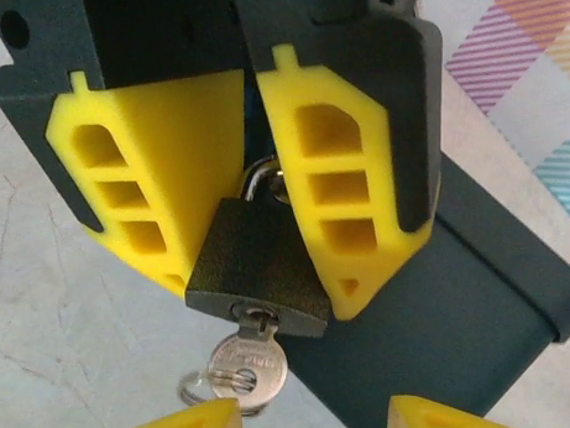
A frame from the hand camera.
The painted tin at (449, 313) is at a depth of 12.8 cm.
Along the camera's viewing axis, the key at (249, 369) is 9.9 cm out.
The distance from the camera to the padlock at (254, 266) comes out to 10.6 cm.
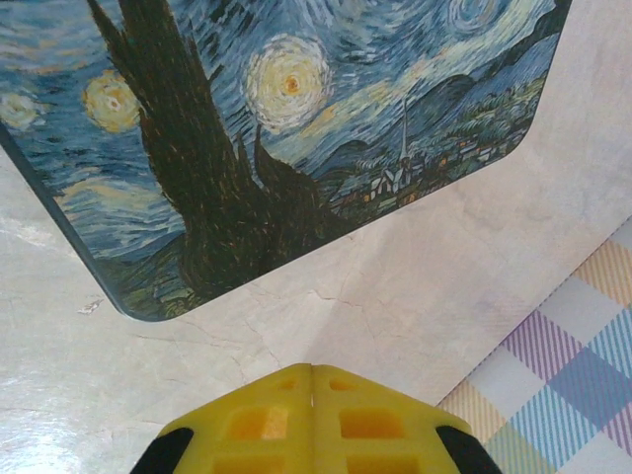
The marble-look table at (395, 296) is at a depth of 34.8 cm.
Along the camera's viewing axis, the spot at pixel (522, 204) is 38.1 cm out.
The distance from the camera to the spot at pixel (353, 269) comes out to 28.8 cm.
